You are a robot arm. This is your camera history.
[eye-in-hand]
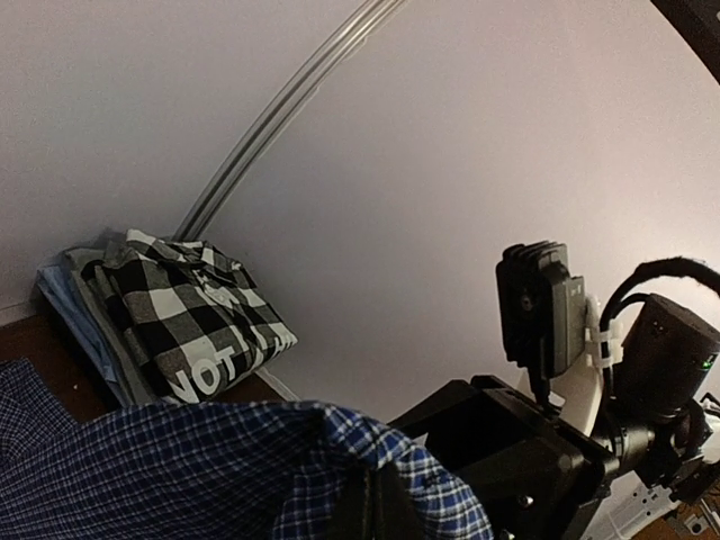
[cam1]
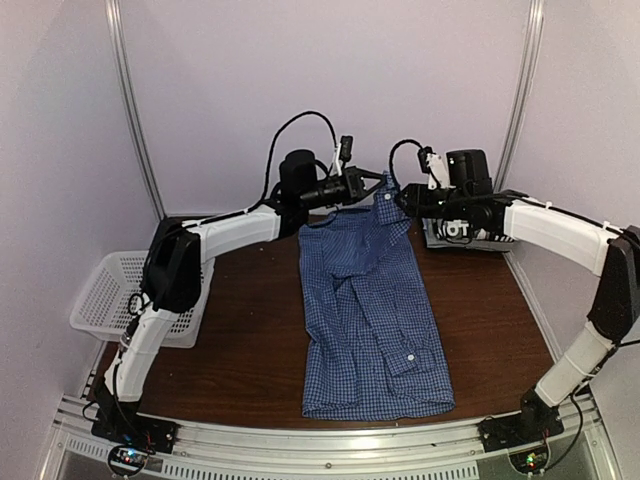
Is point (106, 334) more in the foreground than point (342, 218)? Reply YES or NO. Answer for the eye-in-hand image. YES
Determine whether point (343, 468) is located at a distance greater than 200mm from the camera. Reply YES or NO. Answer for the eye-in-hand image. NO
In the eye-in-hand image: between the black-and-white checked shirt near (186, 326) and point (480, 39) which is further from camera I think point (480, 39).
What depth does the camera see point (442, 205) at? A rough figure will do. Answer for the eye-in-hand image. About 537mm.
